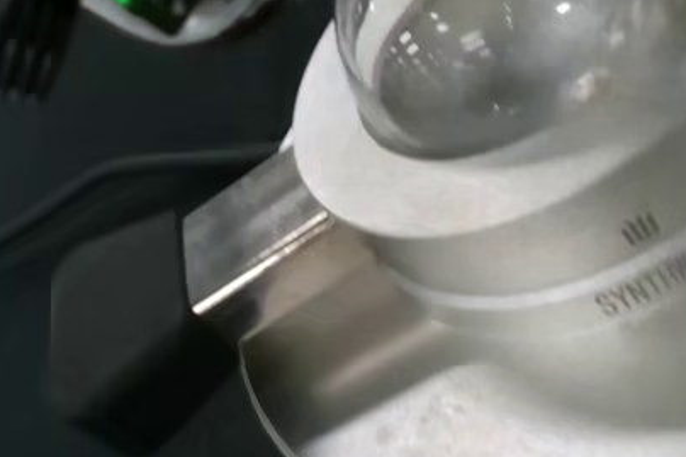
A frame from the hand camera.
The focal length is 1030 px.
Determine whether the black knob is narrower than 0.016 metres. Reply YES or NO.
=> NO
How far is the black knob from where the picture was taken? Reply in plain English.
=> The camera's distance to the black knob comes out to 0.177 metres.
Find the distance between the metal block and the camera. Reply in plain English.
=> Looking through the camera, the metal block is about 0.155 metres away.
